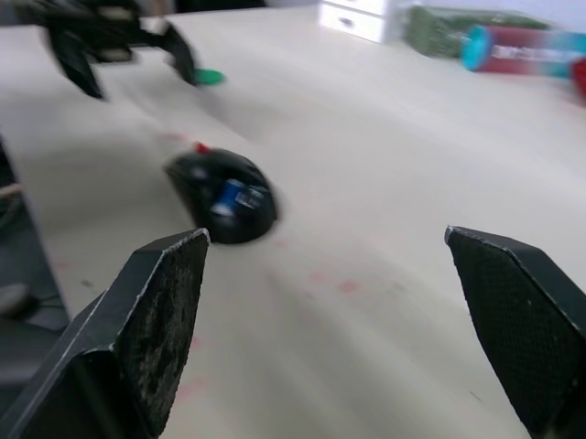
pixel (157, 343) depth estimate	6.6 centimeters
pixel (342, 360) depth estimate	17.0 centimeters
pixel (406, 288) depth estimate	20.5 centimeters
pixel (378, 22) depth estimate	65.9 centimeters
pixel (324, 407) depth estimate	15.2 centimeters
